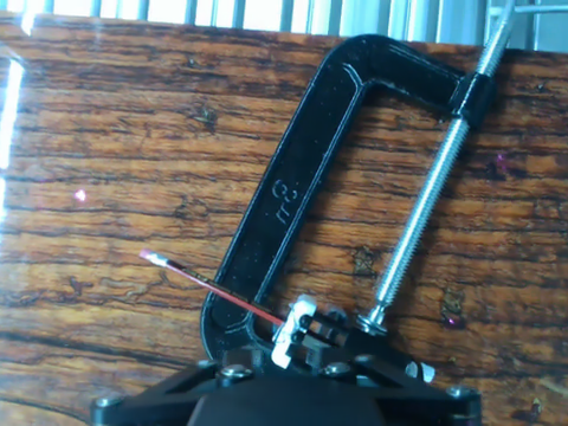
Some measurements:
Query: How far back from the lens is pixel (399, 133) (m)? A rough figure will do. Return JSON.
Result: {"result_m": 0.43}
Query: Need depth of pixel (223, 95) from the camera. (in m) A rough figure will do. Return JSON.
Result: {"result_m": 0.43}
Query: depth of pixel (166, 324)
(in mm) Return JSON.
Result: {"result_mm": 426}
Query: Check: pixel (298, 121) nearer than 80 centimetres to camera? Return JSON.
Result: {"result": true}
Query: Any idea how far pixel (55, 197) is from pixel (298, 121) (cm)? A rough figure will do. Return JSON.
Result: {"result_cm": 20}
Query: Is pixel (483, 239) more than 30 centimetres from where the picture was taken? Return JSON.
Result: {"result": true}
